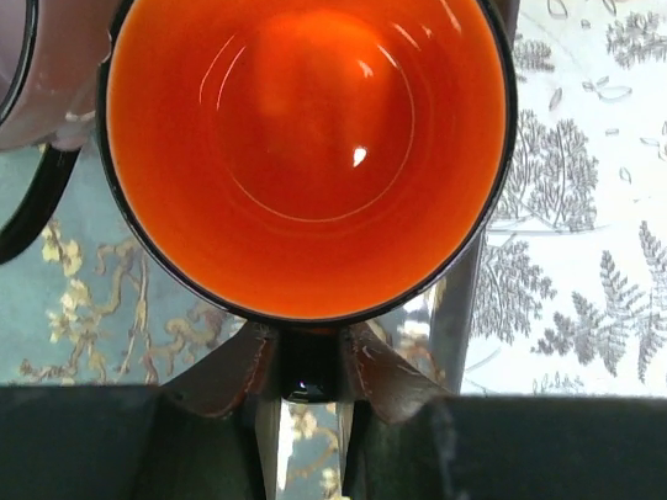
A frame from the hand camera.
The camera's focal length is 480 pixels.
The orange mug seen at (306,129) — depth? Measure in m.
about 0.146 m
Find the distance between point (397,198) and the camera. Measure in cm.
about 13.9 cm
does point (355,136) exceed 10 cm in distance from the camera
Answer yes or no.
yes
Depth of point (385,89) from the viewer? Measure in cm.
about 14.0 cm
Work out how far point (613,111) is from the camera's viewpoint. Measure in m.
about 0.182 m
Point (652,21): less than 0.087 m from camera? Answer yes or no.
no
